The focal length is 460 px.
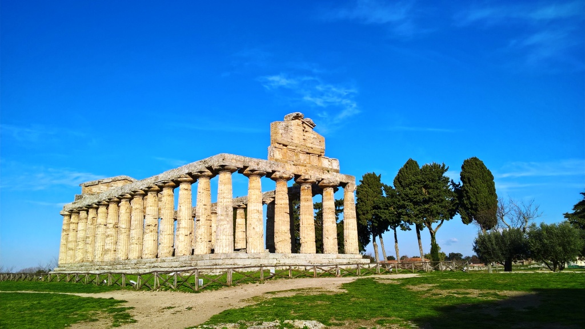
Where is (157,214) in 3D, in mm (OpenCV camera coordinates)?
(-12013, 4489, 40938)

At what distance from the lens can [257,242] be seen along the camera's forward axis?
34250 millimetres

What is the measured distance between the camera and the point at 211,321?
1602 cm

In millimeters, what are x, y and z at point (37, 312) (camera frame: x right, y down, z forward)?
(-11015, 6429, 19844)

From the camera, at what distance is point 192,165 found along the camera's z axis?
3616 cm

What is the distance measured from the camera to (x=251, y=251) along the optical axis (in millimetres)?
33875

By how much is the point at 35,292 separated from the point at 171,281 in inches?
410

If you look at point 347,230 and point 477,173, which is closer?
point 347,230

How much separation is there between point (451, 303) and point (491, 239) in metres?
24.6

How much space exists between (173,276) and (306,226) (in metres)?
15.9

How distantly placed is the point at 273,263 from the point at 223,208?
5494 mm

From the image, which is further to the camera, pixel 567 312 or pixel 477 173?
pixel 477 173

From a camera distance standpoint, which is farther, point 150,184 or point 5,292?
point 150,184

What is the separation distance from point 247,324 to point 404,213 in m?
37.5

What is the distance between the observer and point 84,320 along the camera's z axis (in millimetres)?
17656

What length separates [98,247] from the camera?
47812 mm

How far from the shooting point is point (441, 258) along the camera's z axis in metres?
55.1

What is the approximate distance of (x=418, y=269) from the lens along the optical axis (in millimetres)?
35844

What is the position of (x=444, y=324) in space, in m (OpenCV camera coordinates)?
(4.83, 5.11, 14.59)

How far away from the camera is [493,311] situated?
16.4 m

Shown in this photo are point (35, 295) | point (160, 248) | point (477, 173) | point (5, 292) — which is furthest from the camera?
point (477, 173)

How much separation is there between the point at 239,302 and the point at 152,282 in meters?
10.4

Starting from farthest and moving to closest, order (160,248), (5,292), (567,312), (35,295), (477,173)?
(477,173) > (160,248) > (5,292) > (35,295) > (567,312)
